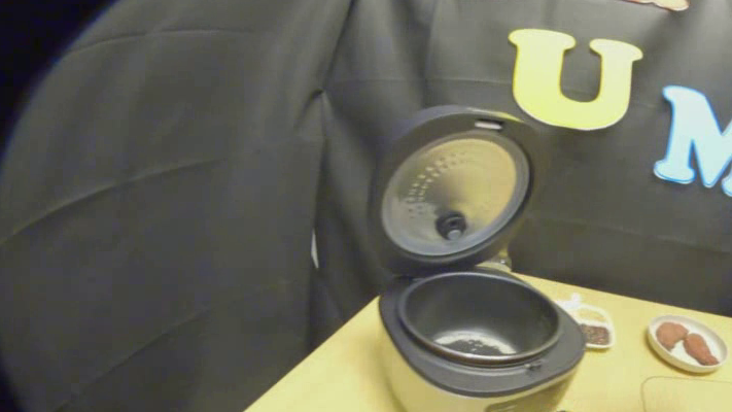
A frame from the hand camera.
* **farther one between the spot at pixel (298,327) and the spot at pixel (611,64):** the spot at pixel (298,327)
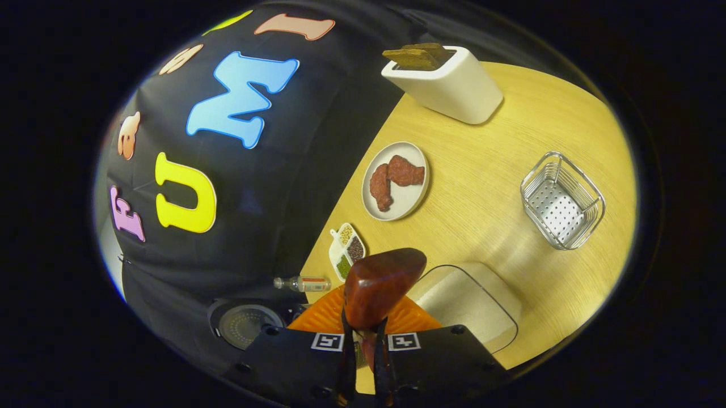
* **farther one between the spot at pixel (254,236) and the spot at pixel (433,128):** the spot at pixel (254,236)
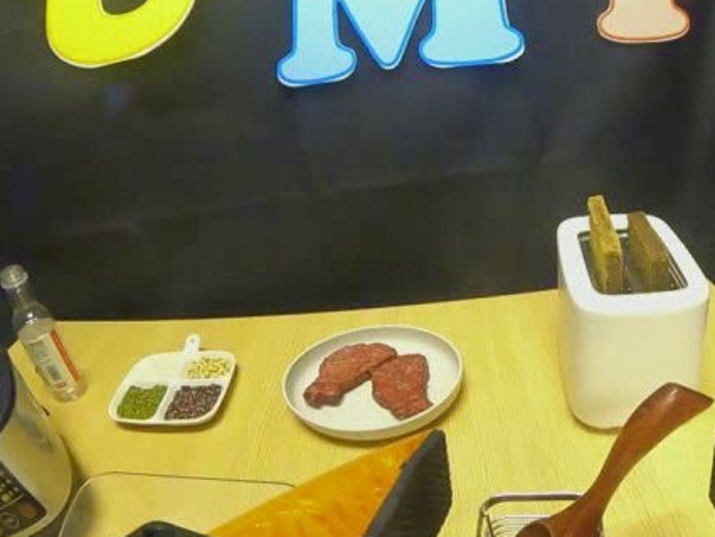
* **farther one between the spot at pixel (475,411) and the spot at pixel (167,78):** the spot at pixel (167,78)
